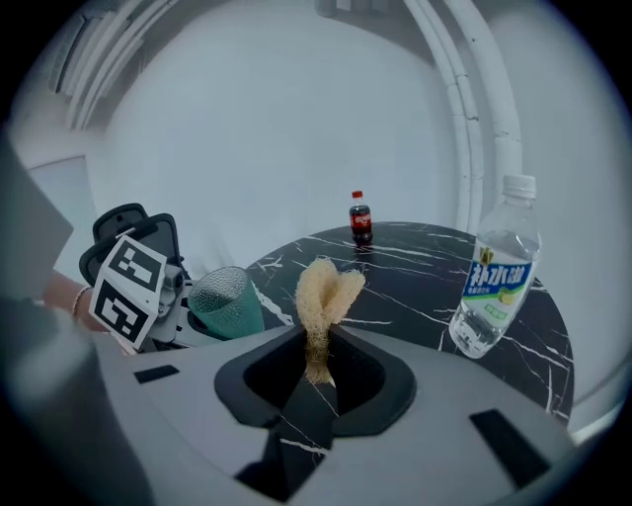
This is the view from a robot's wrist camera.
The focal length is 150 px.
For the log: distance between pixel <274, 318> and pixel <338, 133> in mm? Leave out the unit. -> 806
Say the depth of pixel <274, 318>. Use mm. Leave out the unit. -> 259
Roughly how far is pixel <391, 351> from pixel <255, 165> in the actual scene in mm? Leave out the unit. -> 921
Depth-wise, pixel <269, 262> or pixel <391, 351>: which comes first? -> pixel <391, 351>
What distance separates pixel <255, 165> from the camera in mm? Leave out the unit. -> 716
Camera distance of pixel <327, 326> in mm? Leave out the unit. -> 100
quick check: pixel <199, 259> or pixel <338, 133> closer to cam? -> pixel <338, 133>
